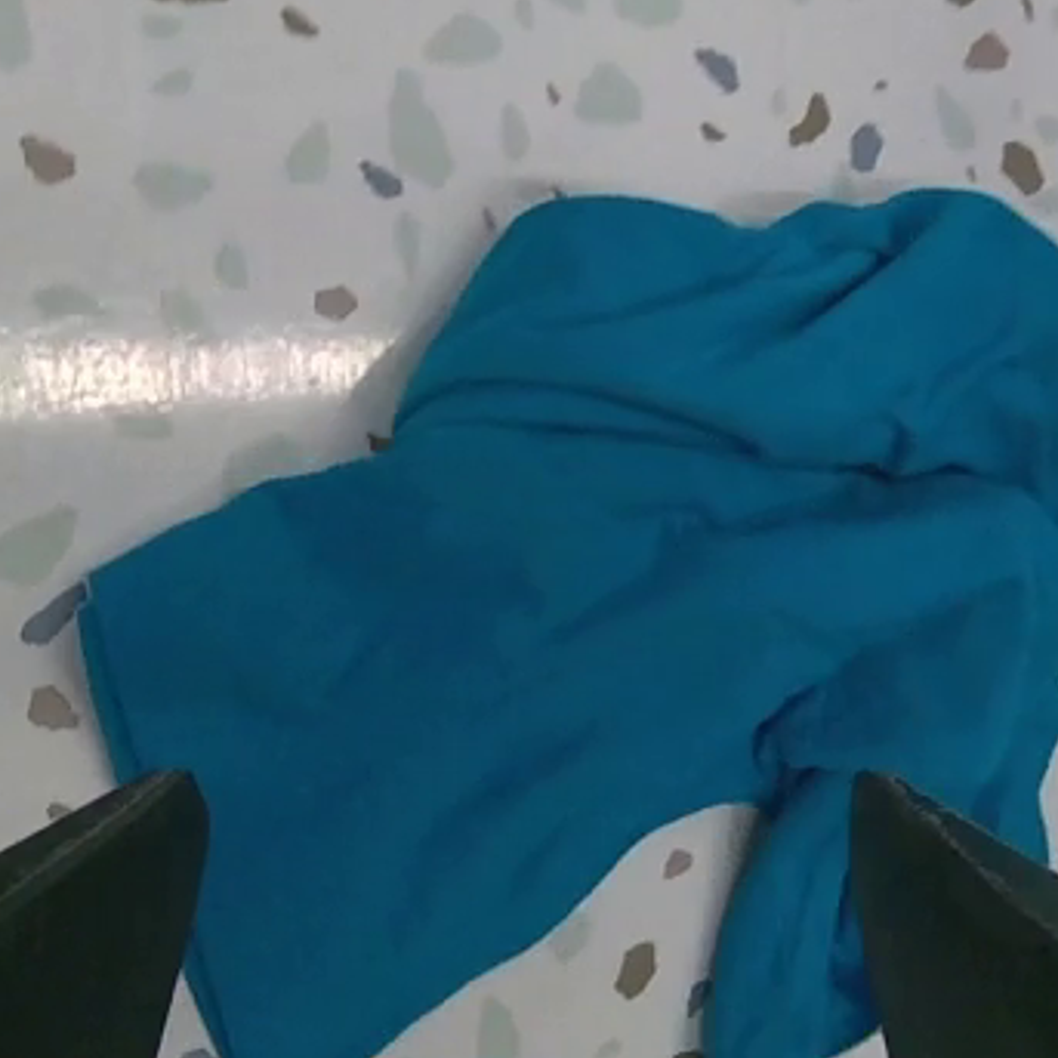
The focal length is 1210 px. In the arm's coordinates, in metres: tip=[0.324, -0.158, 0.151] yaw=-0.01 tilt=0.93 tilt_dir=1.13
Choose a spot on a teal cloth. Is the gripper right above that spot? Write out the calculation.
Teal cloth: pixel (763, 516)
Going straight down, the gripper lands at: (243, 692)
Offset right in the image ≈ 0.121 m
Offset up in the image ≈ 0.040 m
Image right, in the arm's axes = (cos(yaw), sin(yaw)) = (cos(-0.01), sin(-0.01)) = (1.000, -0.010)
Image up, in the arm's axes = (-sin(yaw), cos(yaw)) = (0.010, 1.000)
Move = offset right * image right + offset up * image up = 0.121 * (1.000, -0.010) + 0.040 * (0.010, 1.000) = (0.121, 0.039) m
Goal = tip + move = (0.324, -0.158) + (0.121, 0.039) = (0.445, -0.119) m
Length of the move = sqrt(0.121^2 + 0.039^2) = 0.127 m
Lined up (within 0.02 m)? 0.127 >= 0.02, so no
